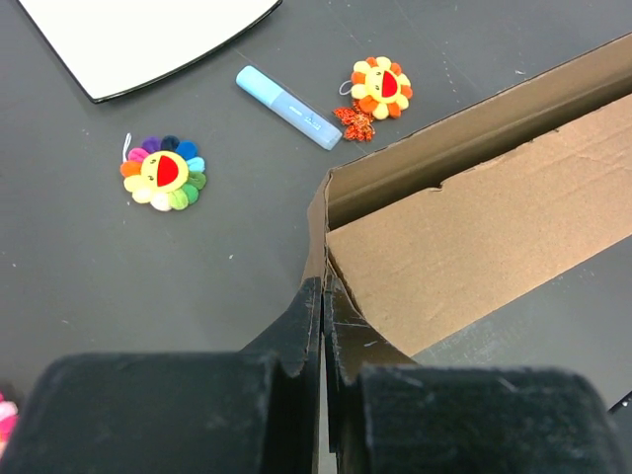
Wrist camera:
How far apart are the point at (336, 245) and the point at (565, 107) in real space, point to point? Measure in cm. Answer: 14.9 cm.
How far apart are the point at (569, 355) and the point at (7, 163) in real space, point to point? Measure in cm. Answer: 53.8 cm.
How far apart are the point at (113, 60) and the point at (276, 345) in real space, point to point? Measure in cm. Answer: 39.3 cm.
Which is the more distant of the point at (7, 163) and the point at (276, 345)? Answer: The point at (7, 163).
The point at (113, 60) — depth? Measure in cm. Answer: 36.8 cm.
So how far away from us is the point at (565, 107) in this picture? Measure in cm. Answer: 20.3 cm.
